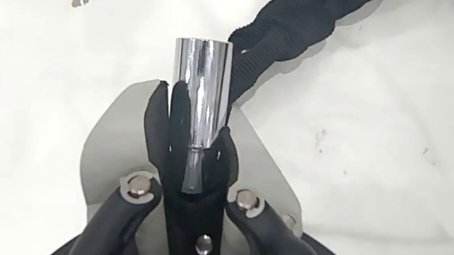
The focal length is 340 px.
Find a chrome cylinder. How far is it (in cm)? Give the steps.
Position in the image: (203, 64)
Opposite edges: (192, 193), (204, 40)
Size in the image = √((204 − 192)² + (193 − 40)²) = 153 px
True size ≈ 4.9 cm
Depth = focal length × true size ÷ size in the image = 340 × 4.9 ÷ 153 = 10.9 cm
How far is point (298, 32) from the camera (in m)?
0.139
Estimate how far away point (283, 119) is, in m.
0.142
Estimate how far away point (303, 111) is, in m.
0.142
